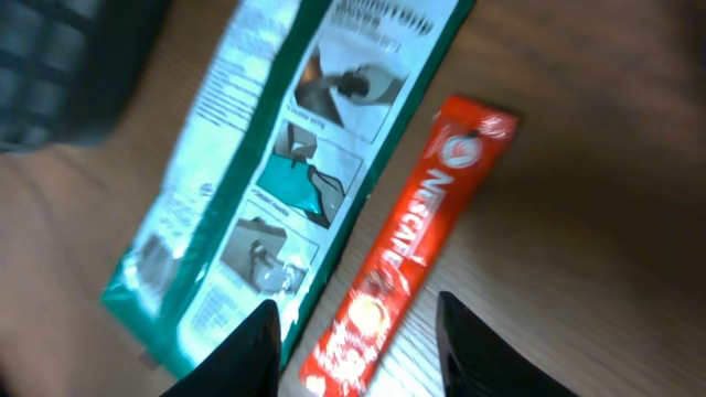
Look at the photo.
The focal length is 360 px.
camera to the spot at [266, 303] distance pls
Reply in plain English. That's 0.091m.
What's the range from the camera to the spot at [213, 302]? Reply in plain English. Looks like 0.197m.
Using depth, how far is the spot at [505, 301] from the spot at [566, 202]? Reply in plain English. approx 0.048m
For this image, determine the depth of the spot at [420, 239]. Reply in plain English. Approximately 0.157m.
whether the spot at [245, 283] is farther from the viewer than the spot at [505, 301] Yes
